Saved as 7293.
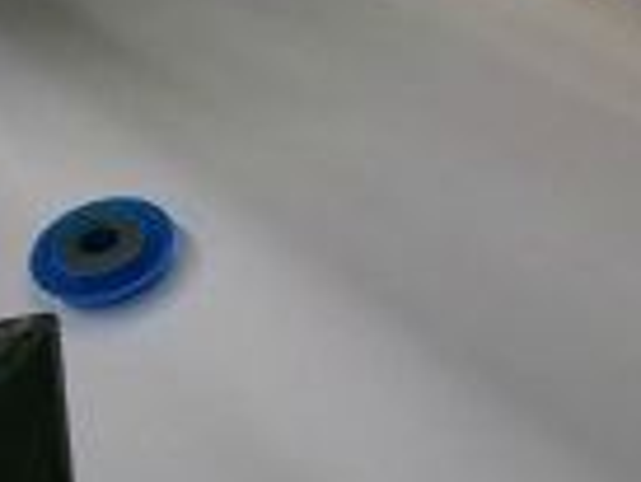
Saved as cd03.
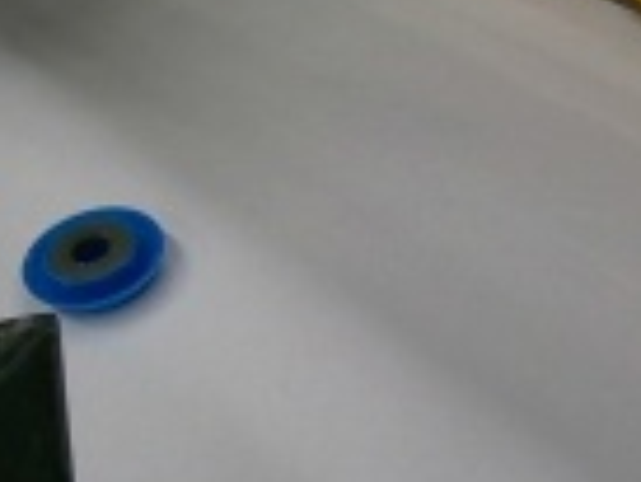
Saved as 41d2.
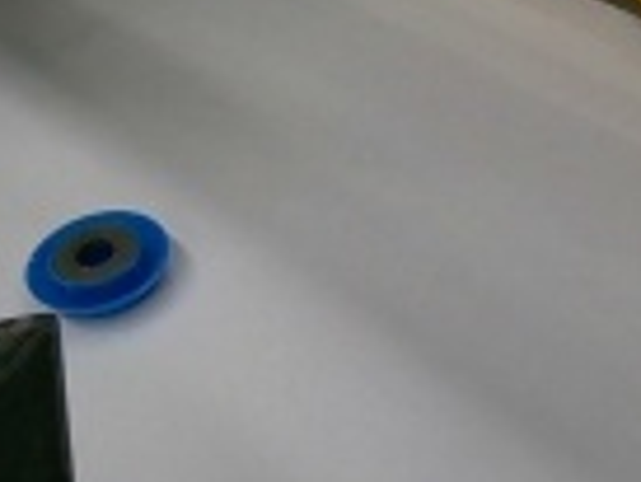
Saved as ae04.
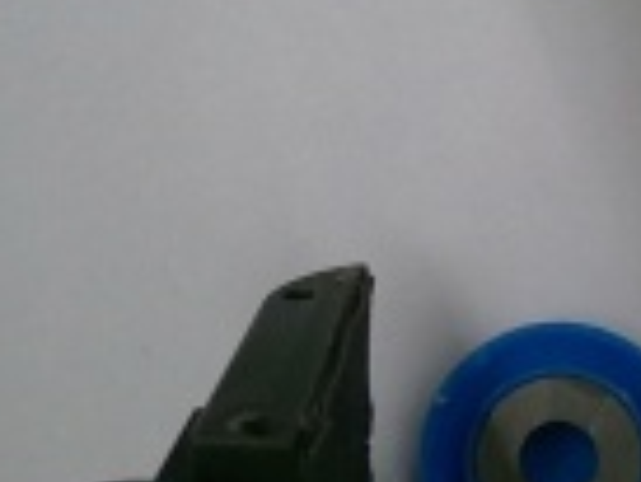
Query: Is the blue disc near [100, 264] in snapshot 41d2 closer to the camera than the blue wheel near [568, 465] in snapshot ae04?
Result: no
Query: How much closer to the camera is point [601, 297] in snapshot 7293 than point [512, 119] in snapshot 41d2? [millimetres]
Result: 51 mm
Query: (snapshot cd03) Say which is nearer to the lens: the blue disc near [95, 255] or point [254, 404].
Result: point [254, 404]
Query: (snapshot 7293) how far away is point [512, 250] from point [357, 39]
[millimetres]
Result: ~88 mm
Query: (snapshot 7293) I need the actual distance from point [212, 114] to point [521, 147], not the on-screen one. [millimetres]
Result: ~76 mm
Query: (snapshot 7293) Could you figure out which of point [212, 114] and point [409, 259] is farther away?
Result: point [212, 114]
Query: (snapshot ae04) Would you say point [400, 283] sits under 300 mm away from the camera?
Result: yes
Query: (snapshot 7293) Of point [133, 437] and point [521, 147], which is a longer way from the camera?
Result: point [521, 147]
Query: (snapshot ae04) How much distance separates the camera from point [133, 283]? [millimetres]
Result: ~126 mm
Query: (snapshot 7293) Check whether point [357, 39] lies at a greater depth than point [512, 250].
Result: yes
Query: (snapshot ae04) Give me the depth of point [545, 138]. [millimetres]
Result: ~121 mm
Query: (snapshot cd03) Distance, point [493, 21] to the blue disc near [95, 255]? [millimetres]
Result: ~125 mm
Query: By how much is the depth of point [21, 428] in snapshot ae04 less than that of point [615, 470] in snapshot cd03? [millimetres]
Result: 48 mm
